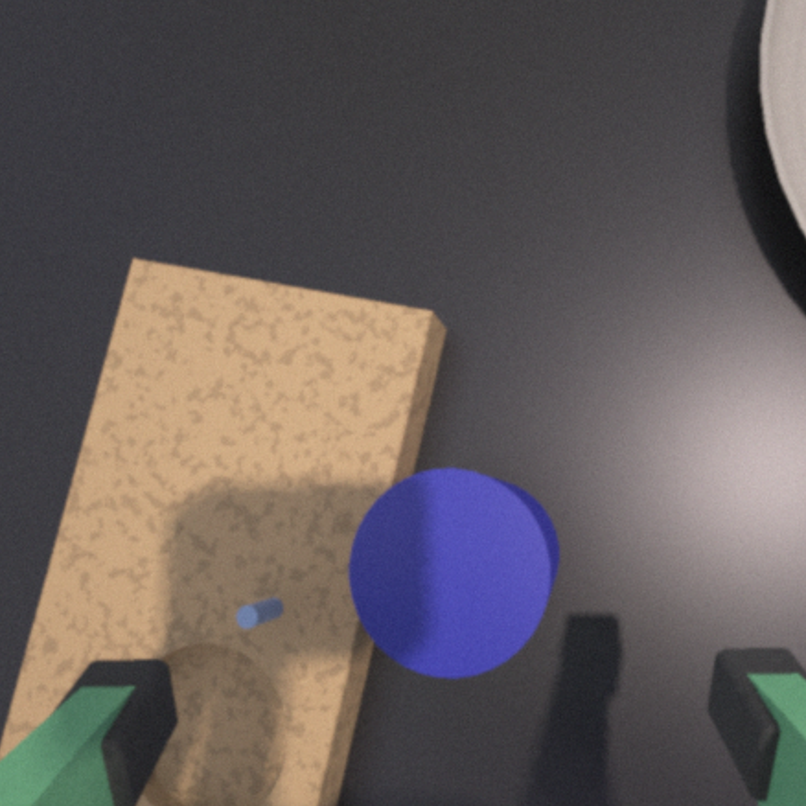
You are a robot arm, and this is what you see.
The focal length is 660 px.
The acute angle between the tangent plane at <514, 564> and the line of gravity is 90 deg.
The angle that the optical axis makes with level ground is 72 deg.
